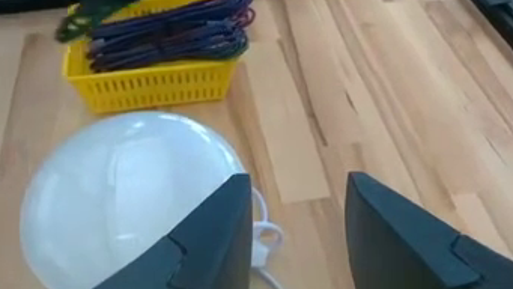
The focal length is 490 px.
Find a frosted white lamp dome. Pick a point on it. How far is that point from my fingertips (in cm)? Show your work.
Where the fingertips would meet: pixel (303, 192), depth ≈ 10.9 cm
Frosted white lamp dome: pixel (125, 179), depth ≈ 20.4 cm
Ahead = object depth - fingertip depth = 20.4 - 10.9 = 9.5 cm
Right of the fingertips ≈ -6.5 cm
Down from the fingertips ≈ 1.1 cm
Straight-line distance = √(ahead² + right² + down²) = √(9.5² + (-6.5)² + 1.1²) = 11.6 cm
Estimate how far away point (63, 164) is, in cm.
21.1
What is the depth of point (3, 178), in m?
0.408
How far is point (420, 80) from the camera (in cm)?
49.6
